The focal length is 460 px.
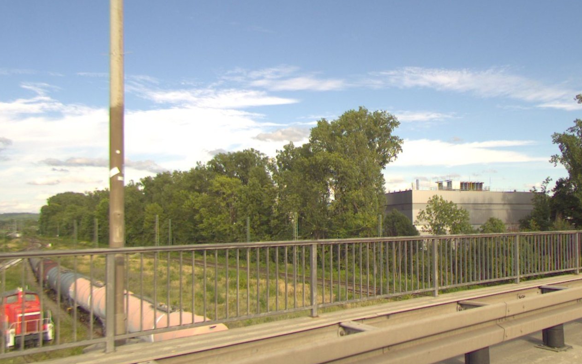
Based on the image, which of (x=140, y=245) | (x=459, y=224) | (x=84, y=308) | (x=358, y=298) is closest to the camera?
(x=140, y=245)

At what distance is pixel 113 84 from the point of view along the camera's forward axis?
5.15m

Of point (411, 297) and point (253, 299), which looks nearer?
point (411, 297)

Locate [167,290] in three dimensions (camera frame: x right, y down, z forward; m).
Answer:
(-16.04, 13.90, 62.11)

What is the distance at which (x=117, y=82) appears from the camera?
16.9 ft

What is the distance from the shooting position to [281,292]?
5940 cm

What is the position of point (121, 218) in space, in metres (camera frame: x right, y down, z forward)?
(-1.75, 0.38, 5.03)

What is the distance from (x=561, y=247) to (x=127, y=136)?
8.98m

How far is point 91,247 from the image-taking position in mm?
4588

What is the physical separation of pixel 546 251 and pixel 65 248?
892 centimetres

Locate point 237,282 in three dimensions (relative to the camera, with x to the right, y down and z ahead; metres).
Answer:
(-7.58, 14.13, 67.48)

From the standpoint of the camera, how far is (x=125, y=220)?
16.5 feet

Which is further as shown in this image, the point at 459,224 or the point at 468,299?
the point at 459,224

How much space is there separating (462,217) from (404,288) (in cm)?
1386

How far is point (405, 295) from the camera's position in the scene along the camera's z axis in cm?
5308

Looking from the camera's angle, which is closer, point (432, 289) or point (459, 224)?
point (432, 289)

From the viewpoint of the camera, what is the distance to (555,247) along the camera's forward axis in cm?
936

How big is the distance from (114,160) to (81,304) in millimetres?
48228

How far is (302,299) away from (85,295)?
23215mm

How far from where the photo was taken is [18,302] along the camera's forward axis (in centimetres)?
4228

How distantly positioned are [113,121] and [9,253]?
161 cm

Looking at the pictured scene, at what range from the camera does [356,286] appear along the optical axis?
226ft

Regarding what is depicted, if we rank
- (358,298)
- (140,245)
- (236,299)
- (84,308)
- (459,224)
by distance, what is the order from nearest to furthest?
1. (140,245)
2. (84,308)
3. (358,298)
4. (236,299)
5. (459,224)
